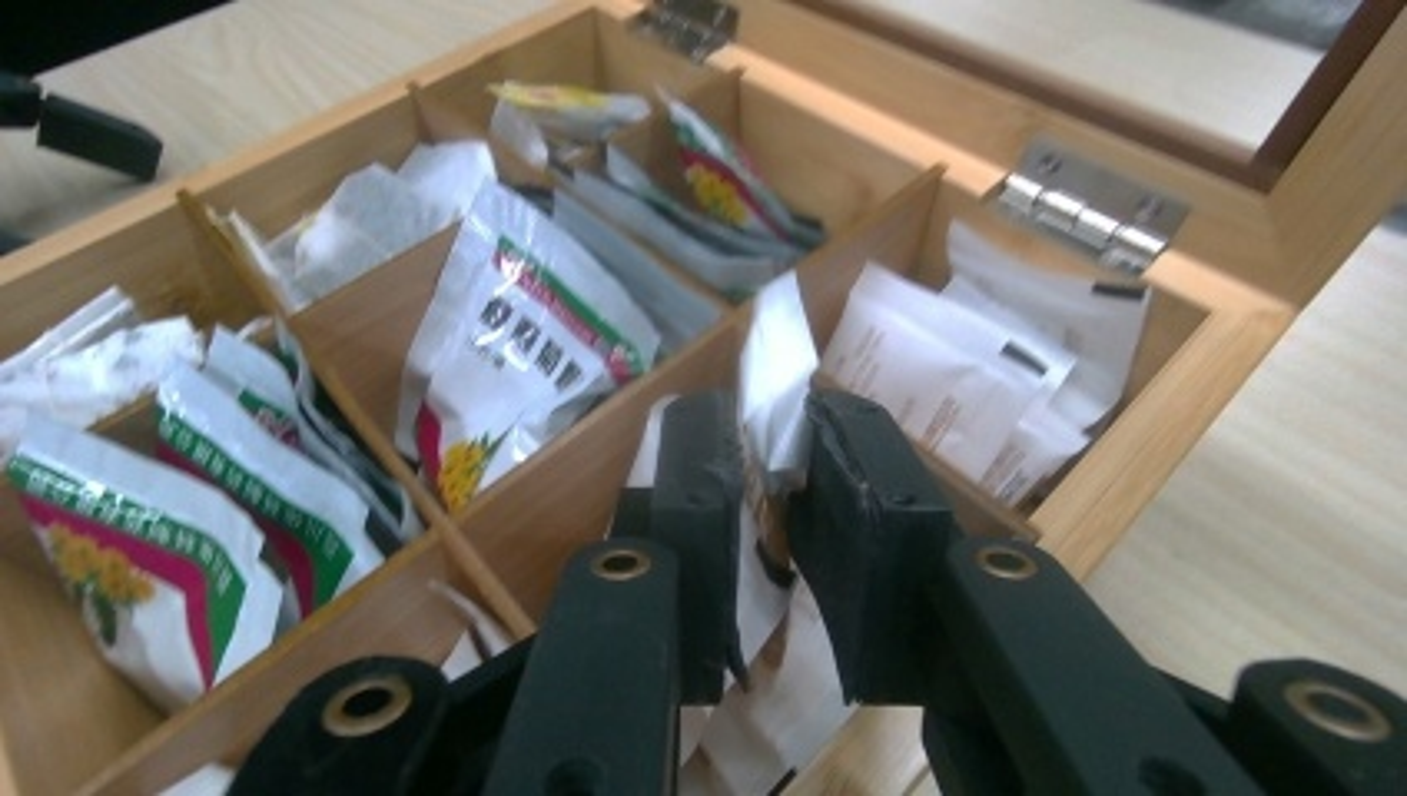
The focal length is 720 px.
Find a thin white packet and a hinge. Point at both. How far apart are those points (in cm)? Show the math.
Thin white packet: pixel (1086, 313), depth ≈ 16.0 cm
Hinge: pixel (1106, 213), depth ≈ 16.1 cm
Offset across the image ≈ 2.3 cm
Depth offset = 16.1 - 16.0 = 0.1 cm
Total distance = sqrt(offset across the image^2 + depth offset^2) = sqrt(2.3^2 + 0.1^2) = 2.3 cm
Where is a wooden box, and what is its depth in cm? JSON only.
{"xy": [890, 164], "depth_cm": 18.4}
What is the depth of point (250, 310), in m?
0.20
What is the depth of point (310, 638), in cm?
11.5
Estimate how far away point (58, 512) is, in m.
0.14
